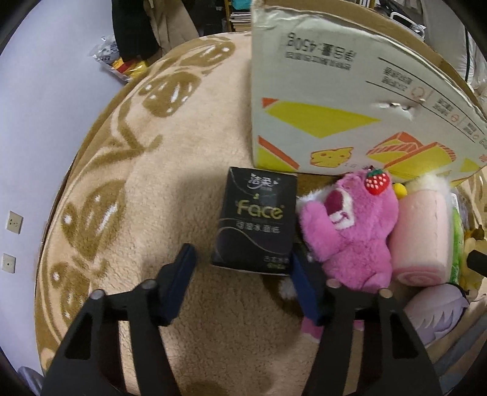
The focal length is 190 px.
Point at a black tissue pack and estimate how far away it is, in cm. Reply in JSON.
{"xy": [257, 217], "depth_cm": 10.9}
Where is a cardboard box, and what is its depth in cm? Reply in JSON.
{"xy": [349, 92], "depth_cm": 6.0}
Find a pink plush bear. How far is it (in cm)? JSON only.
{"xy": [347, 220], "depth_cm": 9.6}
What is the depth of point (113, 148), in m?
0.180
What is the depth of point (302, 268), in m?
0.086
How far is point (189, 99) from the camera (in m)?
0.192
